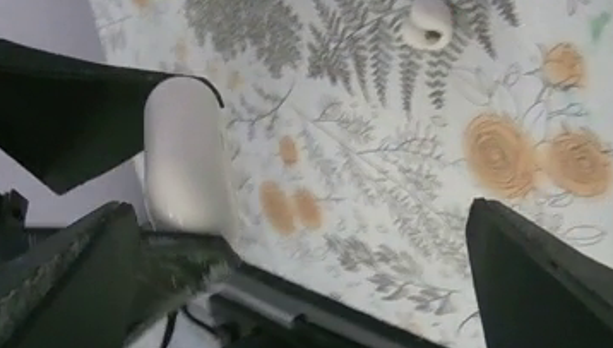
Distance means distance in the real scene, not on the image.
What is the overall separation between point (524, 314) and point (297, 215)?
0.378 meters

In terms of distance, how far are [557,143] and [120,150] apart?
0.170 metres

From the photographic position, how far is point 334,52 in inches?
15.57

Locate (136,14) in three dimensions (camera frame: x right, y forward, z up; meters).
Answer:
(-0.139, 0.599, 0.131)

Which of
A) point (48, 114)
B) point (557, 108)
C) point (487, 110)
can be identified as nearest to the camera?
point (48, 114)

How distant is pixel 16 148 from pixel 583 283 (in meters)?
0.217

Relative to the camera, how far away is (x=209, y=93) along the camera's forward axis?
23.5 centimetres

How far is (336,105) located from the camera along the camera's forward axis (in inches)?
16.15

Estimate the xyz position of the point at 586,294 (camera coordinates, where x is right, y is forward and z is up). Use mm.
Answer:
(35, 94, -15)

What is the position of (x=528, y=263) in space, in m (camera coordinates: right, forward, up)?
(0.033, 0.111, -0.013)

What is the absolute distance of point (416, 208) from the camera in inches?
15.12

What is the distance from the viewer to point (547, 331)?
0.102 meters

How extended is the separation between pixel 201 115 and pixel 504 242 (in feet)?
0.399

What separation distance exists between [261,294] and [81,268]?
47.1cm

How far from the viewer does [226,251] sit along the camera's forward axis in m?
0.206

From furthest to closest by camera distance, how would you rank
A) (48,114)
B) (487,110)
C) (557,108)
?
1. (487,110)
2. (557,108)
3. (48,114)

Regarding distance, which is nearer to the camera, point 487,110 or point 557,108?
point 557,108

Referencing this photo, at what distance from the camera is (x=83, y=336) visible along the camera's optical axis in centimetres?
11.4

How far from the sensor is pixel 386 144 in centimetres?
38.7

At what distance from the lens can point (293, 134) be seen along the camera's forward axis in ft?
1.502

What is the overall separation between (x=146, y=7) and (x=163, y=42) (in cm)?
3.2
